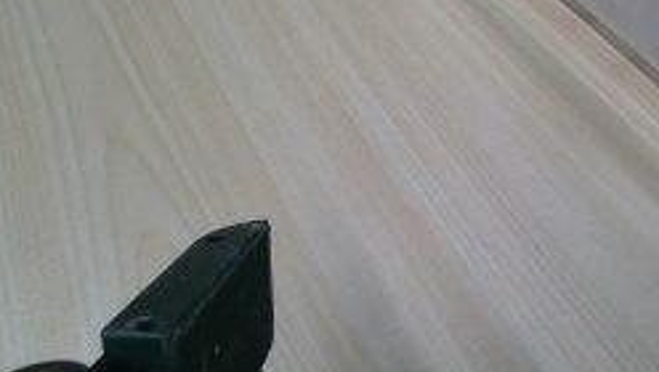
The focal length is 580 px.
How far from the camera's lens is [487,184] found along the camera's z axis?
160 mm

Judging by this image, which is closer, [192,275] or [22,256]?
[192,275]

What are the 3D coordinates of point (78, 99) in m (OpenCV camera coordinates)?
(-0.081, -0.028, 0.205)

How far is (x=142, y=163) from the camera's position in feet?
0.607

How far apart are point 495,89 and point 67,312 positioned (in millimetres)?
138

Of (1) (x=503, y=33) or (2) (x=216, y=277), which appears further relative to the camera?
(1) (x=503, y=33)

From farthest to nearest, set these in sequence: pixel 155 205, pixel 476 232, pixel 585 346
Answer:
pixel 155 205, pixel 476 232, pixel 585 346

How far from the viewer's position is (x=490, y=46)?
19.1cm

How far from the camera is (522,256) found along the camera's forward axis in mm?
146

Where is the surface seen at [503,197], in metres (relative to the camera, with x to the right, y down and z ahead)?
(0.049, 0.003, 0.157)

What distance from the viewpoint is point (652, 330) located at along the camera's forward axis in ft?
0.422

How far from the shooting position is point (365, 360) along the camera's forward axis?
5.42 inches

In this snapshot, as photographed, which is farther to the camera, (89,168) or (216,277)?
(89,168)

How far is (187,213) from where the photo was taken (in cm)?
17.1

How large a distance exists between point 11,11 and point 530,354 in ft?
0.731

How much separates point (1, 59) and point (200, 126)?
0.085 metres

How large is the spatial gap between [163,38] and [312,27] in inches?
2.09

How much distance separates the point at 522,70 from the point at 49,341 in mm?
156

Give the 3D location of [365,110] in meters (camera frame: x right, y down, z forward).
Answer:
(0.012, -0.024, 0.183)

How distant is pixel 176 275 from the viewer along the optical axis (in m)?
0.080

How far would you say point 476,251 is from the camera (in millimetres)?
149

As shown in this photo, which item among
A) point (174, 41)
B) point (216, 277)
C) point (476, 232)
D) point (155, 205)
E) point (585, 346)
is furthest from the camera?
point (174, 41)
